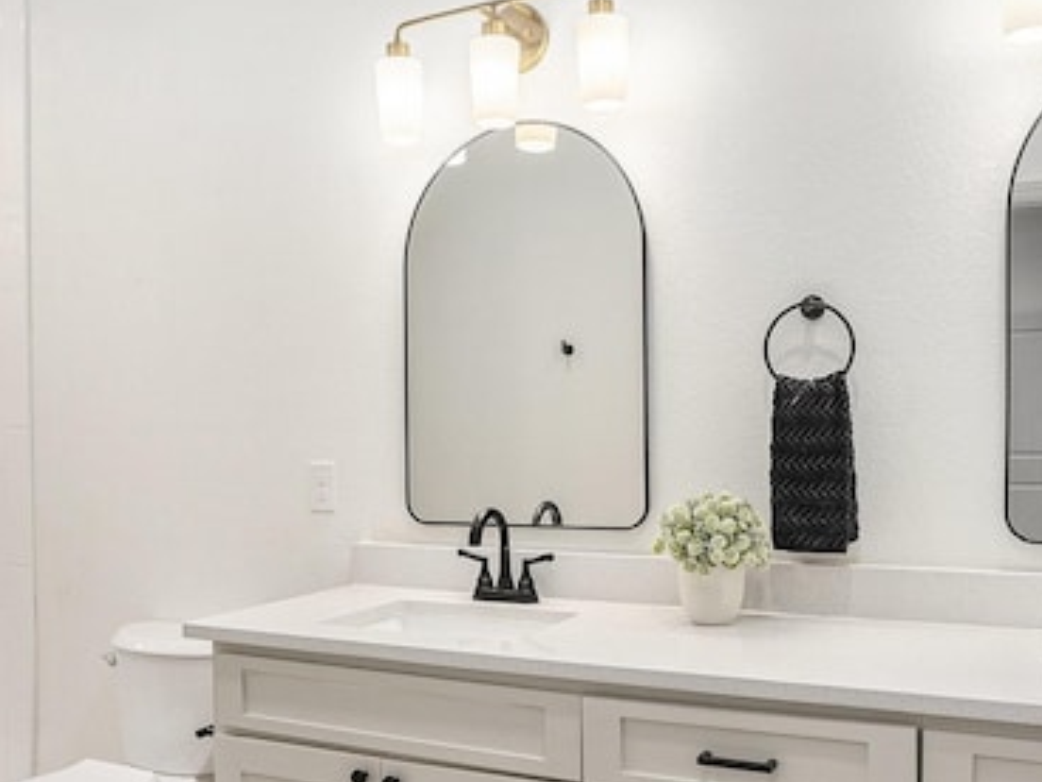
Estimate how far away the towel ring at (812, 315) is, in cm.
198.1
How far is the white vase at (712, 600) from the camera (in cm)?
187.9
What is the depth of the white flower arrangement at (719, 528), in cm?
186.7
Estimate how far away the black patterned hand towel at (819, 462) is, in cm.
193.3
